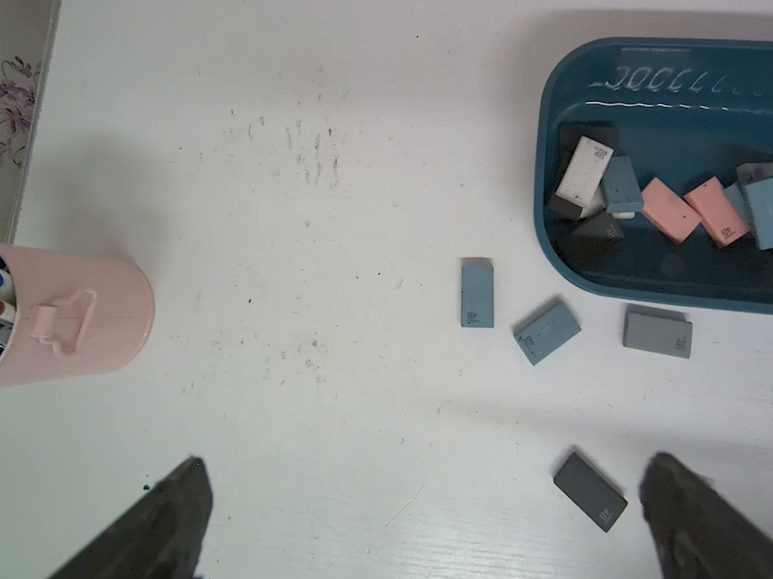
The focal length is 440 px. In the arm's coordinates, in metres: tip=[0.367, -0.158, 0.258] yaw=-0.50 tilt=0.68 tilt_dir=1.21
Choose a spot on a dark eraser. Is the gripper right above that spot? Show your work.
Dark eraser: at (576, 476)
Spot straight below the gripper: (465, 369)
Error right in the image ≈ 0.078 m
Error up in the image ≈ -0.067 m
Image right, in the arm's axes = (cos(yaw), sin(yaw)) = (cos(-0.50), sin(-0.50)) = (0.878, -0.479)
Image up, in the arm's axes = (-sin(yaw), cos(yaw)) = (0.479, 0.878)
Move = error right * image right + error up * image up = 0.078 * (0.878, -0.479) + (-0.067) * (0.479, 0.878) = (0.036, -0.096) m
New position = tip + move = (0.367, -0.158) + (0.036, -0.096) = (0.403, -0.254) m
Distance to move = sqrt(0.036^2 + (-0.096)^2) = 0.103 m
Lined up (within 0.02 m)? 0.103 >= 0.02, so no
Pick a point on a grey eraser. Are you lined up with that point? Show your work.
Grey eraser: at (477, 271)
Spot straight below the gripper: (465, 369)
Error right in the image ≈ 0.011 m
Error up in the image ≈ 0.070 m
Image right, in the arm's axes = (cos(yaw), sin(yaw)) = (cos(-0.50), sin(-0.50)) = (0.878, -0.479)
Image up, in the arm's axes = (-sin(yaw), cos(yaw)) = (0.479, 0.878)
Move = error right * image right + error up * image up = 0.011 * (0.878, -0.479) + 0.070 * (0.479, 0.878) = (0.043, 0.056) m
New position = tip + move = (0.367, -0.158) + (0.043, 0.056) = (0.410, -0.102) m
Distance to move = sqrt(0.043^2 + 0.056^2) = 0.071 m
Lined up (within 0.02 m)? 0.071 >= 0.02, so no
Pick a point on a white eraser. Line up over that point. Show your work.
White eraser: at (581, 181)
Spot straight below the gripper: (465, 369)
Error right in the image ≈ 0.087 m
Error up in the image ≈ 0.126 m
Image right, in the arm's axes = (cos(yaw), sin(yaw)) = (cos(-0.50), sin(-0.50)) = (0.878, -0.479)
Image up, in the arm's axes = (-sin(yaw), cos(yaw)) = (0.479, 0.878)
Move = error right * image right + error up * image up = 0.087 * (0.878, -0.479) + 0.126 * (0.479, 0.878) = (0.137, 0.069) m
New position = tip + move = (0.367, -0.158) + (0.137, 0.069) = (0.504, -0.089) m
Distance to move = sqrt(0.137^2 + 0.069^2) = 0.153 m
Lined up to begin with (within 0.02 m)? 0.153 >= 0.02, so no
